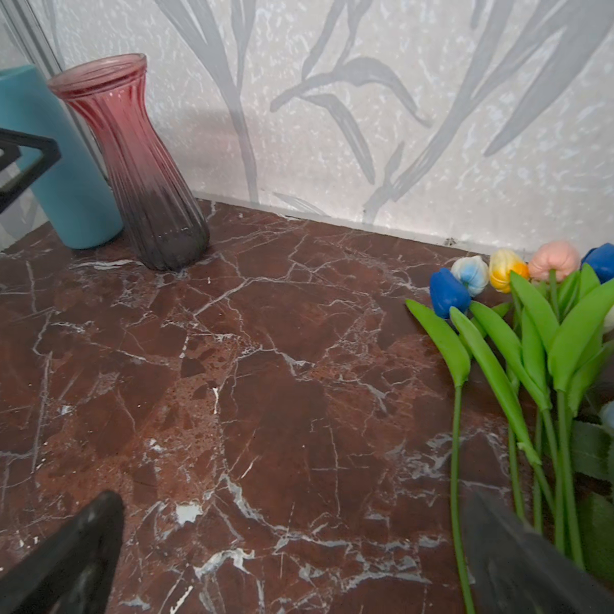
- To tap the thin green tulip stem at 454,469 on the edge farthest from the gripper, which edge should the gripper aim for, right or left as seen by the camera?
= right
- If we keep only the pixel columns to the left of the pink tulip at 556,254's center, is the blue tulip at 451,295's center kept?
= yes
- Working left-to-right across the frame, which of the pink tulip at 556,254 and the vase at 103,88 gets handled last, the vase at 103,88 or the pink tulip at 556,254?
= the pink tulip
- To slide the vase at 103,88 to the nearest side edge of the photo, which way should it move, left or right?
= left
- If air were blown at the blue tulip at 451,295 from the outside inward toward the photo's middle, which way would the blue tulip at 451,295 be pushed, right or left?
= left
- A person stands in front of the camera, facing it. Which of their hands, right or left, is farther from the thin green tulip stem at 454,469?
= right
